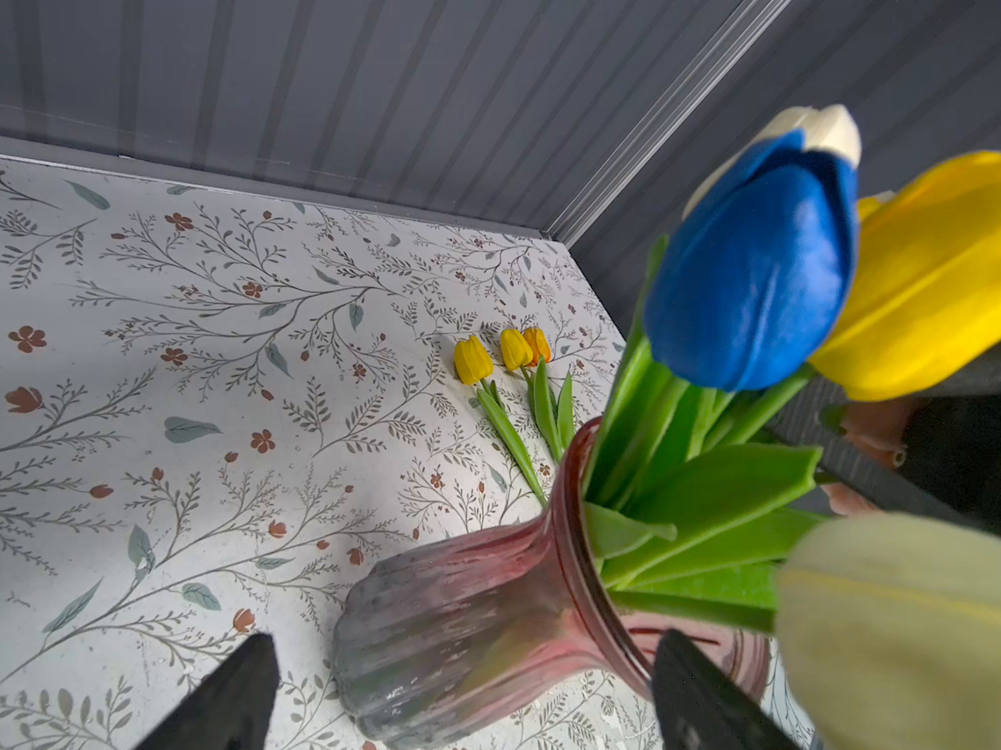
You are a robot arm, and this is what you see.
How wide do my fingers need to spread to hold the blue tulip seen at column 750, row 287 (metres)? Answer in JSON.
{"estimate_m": 0.030}
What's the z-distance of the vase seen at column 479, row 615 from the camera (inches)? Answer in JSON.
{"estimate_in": 7.6}
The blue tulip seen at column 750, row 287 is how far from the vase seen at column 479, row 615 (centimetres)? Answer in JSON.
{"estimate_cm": 16.3}
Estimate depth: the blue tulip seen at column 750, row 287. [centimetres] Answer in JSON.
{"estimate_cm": 7.5}
